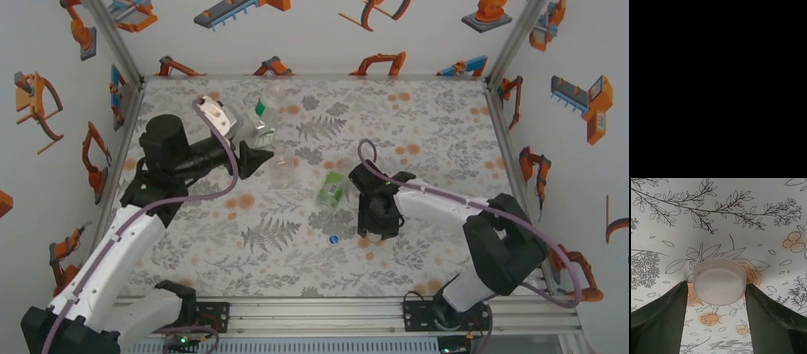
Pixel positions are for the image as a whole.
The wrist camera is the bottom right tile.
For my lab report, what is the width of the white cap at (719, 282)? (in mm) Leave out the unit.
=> 39
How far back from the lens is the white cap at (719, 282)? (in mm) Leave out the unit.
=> 136
